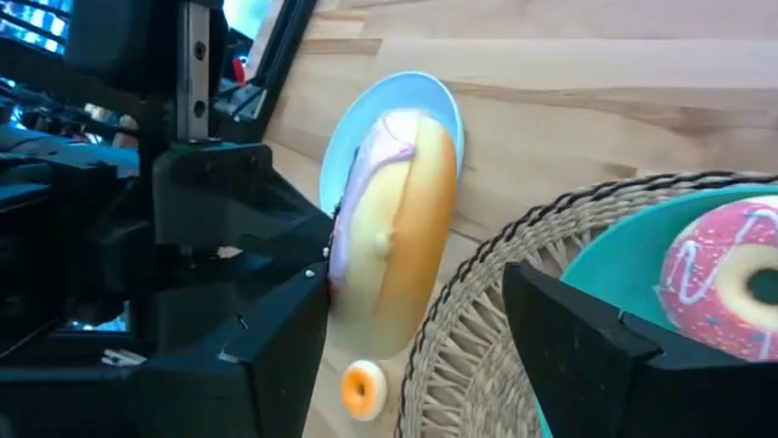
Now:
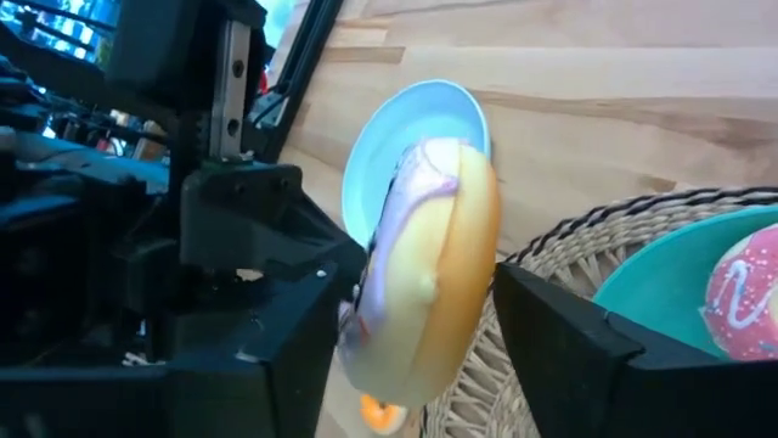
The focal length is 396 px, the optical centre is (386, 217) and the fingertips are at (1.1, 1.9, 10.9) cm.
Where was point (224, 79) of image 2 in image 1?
[186, 61]
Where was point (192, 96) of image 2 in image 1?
[157, 81]
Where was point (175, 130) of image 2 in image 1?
[140, 113]
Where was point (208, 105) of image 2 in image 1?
[172, 87]
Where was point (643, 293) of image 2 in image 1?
[606, 274]
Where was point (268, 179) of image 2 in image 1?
[237, 158]
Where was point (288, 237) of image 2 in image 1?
[261, 213]
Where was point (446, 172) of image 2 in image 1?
[404, 139]
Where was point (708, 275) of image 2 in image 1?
[663, 255]
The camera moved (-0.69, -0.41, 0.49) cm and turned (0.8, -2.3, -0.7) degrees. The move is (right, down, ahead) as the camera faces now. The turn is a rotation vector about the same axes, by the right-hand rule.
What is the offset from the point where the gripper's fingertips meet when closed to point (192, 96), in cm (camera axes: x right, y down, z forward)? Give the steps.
In image 1: (157, 81)
Lens distortion: small, but the parallax is too slight for a reliable depth
Depth ≈ 12.9 cm
Right of the camera = (x − centre x) × depth ÷ focal length = (192 − 386) × 12.9 ÷ 396 = -6.3 cm
Down from the camera = (y − centre y) × depth ÷ focal length = (96 − 217) × 12.9 ÷ 396 = -3.9 cm
From the fingertips = (right, down, depth) − fingertips = (-6.3, -3.9, 12.9) − (1.1, 1.9, 10.9) = (-7.4, -5.8, 2.0) cm
If I closed now, would that point be between the fingertips? no
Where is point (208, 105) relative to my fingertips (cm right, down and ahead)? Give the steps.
In image 1: (172, 87)
Lens distortion: small
With the camera's turn undone = (172, 87) rotated by (-0.8, 2.3, 0.7) degrees = (195, 93)
Disparity in x = 195 − 208 = -13 px
Pixels from centre = 195 − 386 = -191 px
Depth = (focal length × move right − pixels from centre × move ahead) ÷ disparity = (396 × (-0.69) − (-191) × 0.49) ÷ (-13) = (-273.24 − (-93.59)) ÷ (-13) = -179.65 ÷ (-13) = 13.8 cm
Right of the camera = (x − centre x) × depth ÷ focal length = (208 − 386) × 13.8 ÷ 396 = -6.2 cm
Down from the camera = (y − centre y) × depth ÷ focal length = (105 − 217) × 13.8 ÷ 396 = -3.9 cm
From the fingertips = (right, down, depth) − fingertips = (-6.2, -3.9, 13.8) − (1.1, 1.9, 10.9) = (-7.3, -5.8, 2.9) cm
If I closed now, would that point be between the fingertips? no
